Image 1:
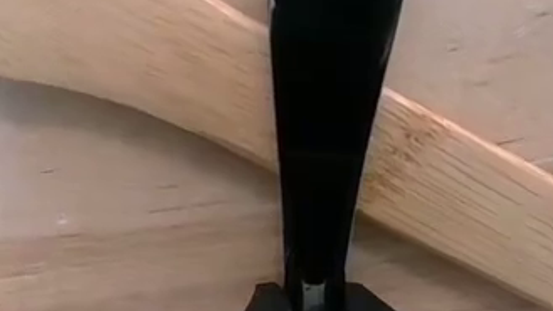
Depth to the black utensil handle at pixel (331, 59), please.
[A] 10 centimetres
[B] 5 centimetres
[A]

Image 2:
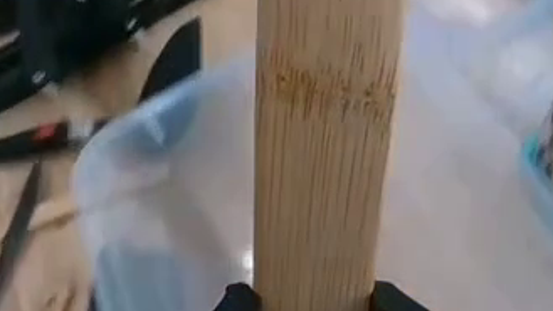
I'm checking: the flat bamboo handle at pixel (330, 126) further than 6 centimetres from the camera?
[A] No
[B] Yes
[B]

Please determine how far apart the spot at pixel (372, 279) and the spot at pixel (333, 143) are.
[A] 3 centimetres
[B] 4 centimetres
[A]

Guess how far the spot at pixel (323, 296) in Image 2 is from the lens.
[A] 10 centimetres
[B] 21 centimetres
[A]

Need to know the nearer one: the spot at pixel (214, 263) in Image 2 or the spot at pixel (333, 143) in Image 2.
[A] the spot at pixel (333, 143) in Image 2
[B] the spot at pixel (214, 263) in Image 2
[A]

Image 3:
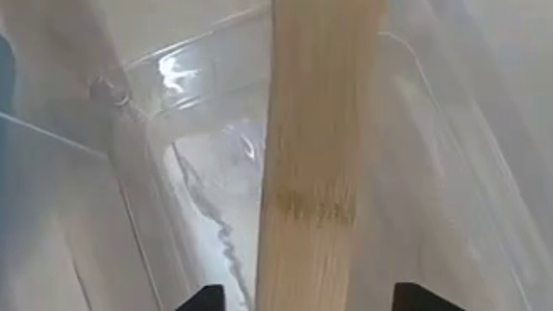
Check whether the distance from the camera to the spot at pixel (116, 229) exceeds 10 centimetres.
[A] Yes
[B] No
[A]

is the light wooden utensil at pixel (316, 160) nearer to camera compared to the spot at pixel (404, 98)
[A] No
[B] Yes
[B]

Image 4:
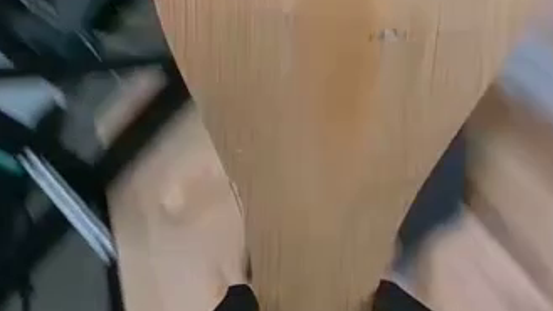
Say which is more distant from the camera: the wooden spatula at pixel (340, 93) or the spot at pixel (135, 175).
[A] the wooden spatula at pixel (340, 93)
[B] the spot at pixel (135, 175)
[B]

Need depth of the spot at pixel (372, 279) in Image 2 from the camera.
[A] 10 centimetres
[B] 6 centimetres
[A]

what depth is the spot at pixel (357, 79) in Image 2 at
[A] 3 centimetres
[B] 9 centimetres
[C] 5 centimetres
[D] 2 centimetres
[B]

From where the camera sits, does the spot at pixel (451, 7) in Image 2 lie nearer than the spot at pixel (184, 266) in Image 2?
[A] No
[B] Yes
[A]

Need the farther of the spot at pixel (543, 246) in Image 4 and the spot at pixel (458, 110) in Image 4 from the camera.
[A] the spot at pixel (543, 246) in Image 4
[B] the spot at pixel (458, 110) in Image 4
[A]

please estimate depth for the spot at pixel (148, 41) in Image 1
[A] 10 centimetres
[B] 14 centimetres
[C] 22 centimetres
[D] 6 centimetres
[A]

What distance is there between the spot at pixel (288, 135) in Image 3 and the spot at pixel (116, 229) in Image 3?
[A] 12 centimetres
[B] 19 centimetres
[A]

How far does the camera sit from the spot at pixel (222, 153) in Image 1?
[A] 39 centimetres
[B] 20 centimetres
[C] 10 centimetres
[C]

